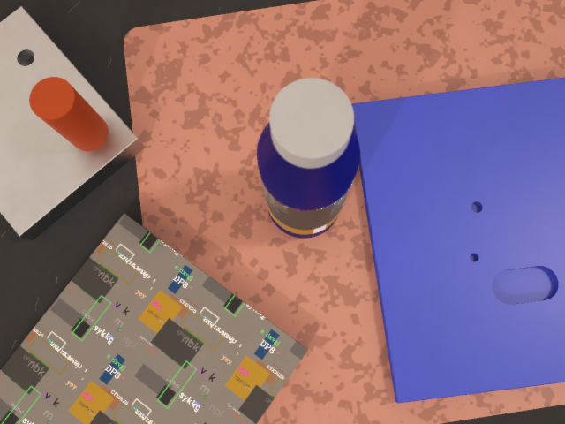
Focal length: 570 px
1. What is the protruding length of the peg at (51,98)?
5.3 centimeters
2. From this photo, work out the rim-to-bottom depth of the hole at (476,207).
0.4 centimeters
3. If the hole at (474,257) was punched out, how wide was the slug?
0.5 centimeters
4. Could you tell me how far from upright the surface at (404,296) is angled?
90 degrees
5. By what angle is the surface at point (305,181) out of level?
72 degrees
